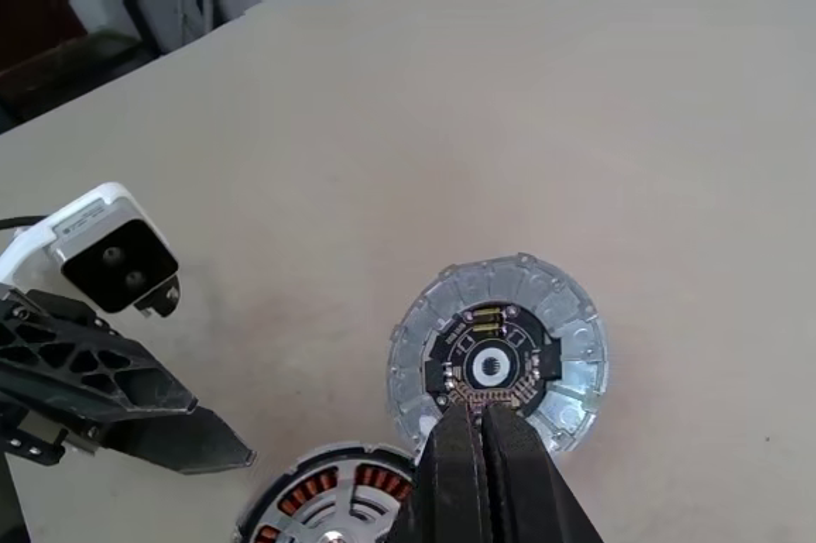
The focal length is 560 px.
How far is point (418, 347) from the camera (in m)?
0.23
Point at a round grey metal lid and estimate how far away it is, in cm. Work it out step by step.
Pixel: (507, 332)
Edge pixels: (392, 349), (606, 356)
Apparent size = √((606 - 392)² + (356 - 349)²) = 214 px
True size ≈ 8.7 cm
Depth = focal length × true size / apparent size = 560 × 8.7 / 214 = 22.8 cm
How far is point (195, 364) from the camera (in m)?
0.32
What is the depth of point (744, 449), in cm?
22.4
